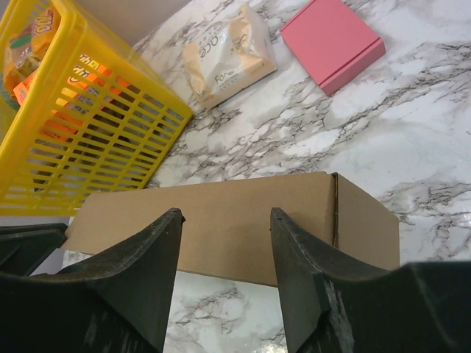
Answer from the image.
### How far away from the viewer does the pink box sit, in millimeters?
350 mm

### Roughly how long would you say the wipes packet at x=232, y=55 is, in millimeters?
143 mm

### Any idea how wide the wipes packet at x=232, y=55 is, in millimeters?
99 mm

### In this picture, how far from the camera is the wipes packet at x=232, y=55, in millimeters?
414 mm

